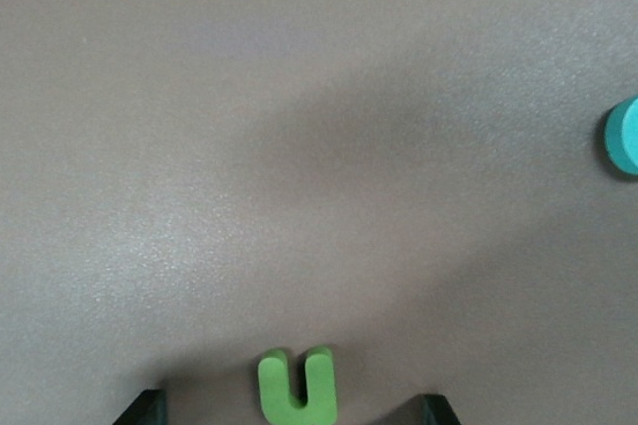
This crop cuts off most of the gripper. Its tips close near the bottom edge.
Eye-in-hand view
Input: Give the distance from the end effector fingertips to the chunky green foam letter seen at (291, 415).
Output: 0.027 metres.
